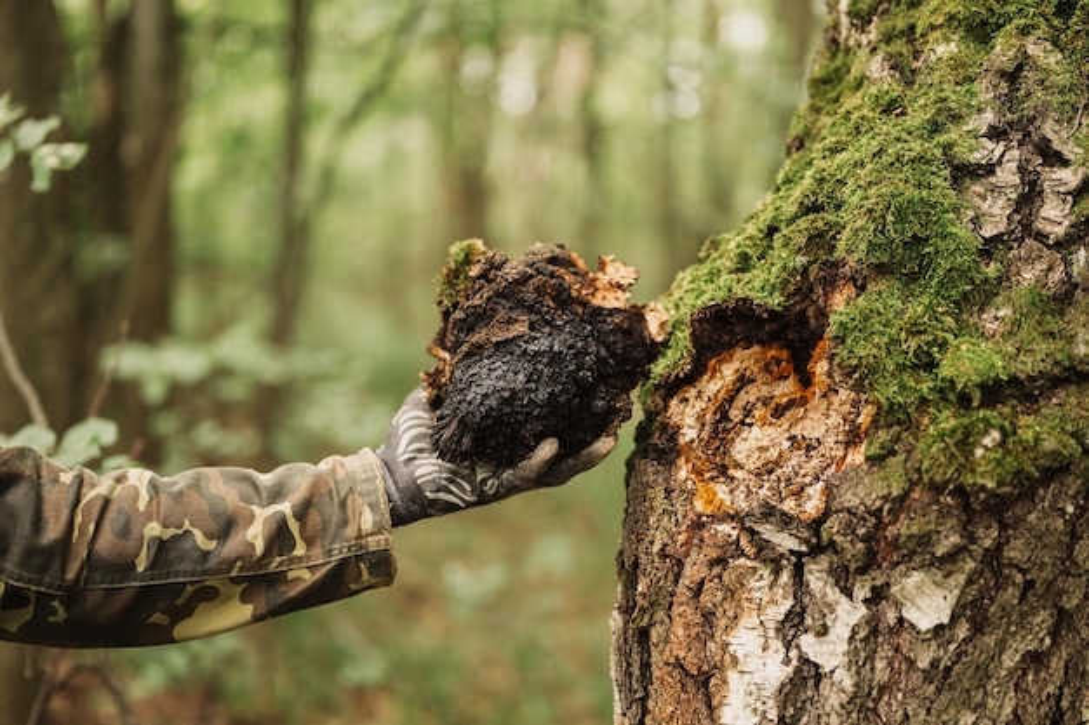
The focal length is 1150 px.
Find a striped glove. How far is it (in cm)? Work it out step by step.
Pixel: (463, 482)
Edges: (385, 466), (601, 461)
Size in pixels = √((601 − 385)² + (466 − 461)²) = 216 px
Actual size ≈ 17.7 cm
Distance = focal length × actual size / size in pixels = 1150 × 17.7 / 216 = 94.2 cm
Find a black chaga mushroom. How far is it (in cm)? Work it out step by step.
Pixel: (534, 352)
Edges: (434, 409), (637, 275)
Size in pixels = √((637 − 434)² + (409 − 275)²) = 243 px
Actual size ≈ 19.4 cm
Distance = focal length × actual size / size in pixels = 1150 × 19.4 / 243 = 91.8 cm
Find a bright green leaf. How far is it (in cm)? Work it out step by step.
Pixel: (86, 440)
Edges: (54, 458), (115, 423)
Size in pixels = √((115 − 54)² + (458 − 423)²) = 70 px
Actual size ≈ 6.7 cm
Distance = focal length × actual size / size in pixels = 1150 × 6.7 / 70 = 110.1 cm
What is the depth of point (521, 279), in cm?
91.5
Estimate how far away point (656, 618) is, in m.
0.876
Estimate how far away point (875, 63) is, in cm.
95.3
